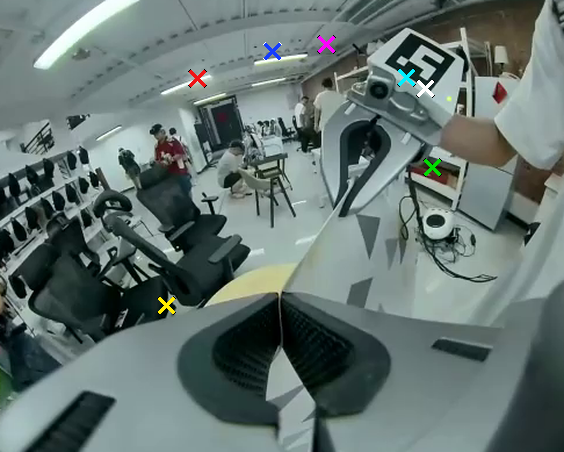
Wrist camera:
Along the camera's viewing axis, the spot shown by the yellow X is 102 centimetres out.
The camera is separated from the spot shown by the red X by 280 centimetres.
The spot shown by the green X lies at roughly 210 centimetres from the camera.
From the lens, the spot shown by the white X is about 10 centimetres away.
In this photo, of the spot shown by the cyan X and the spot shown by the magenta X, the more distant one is the spot shown by the magenta X.
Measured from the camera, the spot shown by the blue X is 317 centimetres away.
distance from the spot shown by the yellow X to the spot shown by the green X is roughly 353 centimetres
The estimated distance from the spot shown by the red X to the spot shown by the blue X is 202 centimetres.
